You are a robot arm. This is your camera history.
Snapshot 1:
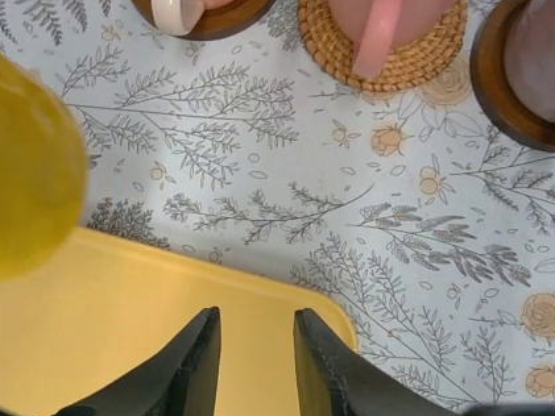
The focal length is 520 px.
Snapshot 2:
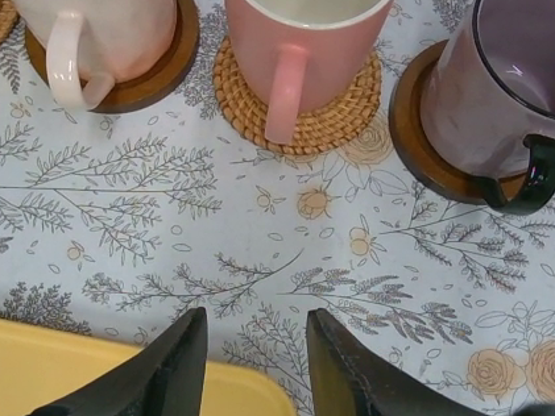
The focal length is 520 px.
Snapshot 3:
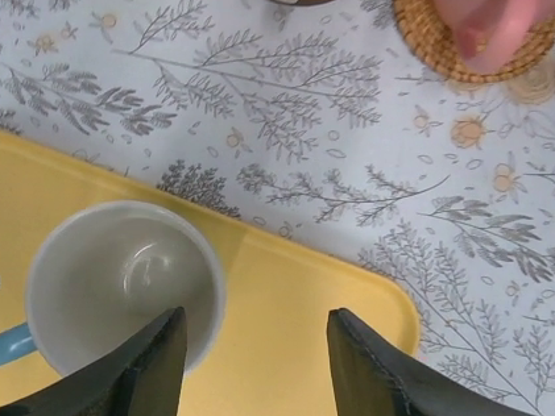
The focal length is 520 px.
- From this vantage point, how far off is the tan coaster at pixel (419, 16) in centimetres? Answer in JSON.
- {"value_cm": 32.9}
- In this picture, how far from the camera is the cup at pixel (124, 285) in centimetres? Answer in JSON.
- {"value_cm": 30.2}
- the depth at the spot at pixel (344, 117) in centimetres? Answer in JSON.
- {"value_cm": 32.7}
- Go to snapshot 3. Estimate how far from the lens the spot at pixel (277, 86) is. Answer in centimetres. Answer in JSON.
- {"value_cm": 32.7}
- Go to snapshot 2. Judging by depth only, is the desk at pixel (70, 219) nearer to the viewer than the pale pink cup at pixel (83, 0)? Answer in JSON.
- {"value": false}
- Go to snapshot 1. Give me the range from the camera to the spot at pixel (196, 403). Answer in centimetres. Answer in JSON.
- {"value_cm": 9.2}
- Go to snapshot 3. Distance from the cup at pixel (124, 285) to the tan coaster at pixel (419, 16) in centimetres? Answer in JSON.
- {"value_cm": 24.2}
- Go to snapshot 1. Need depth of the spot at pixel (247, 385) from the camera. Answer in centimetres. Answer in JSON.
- {"value_cm": 29.8}
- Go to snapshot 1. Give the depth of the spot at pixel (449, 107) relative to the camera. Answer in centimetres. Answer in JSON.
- {"value_cm": 33.4}
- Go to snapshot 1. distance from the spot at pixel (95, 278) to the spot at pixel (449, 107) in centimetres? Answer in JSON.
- {"value_cm": 24.5}
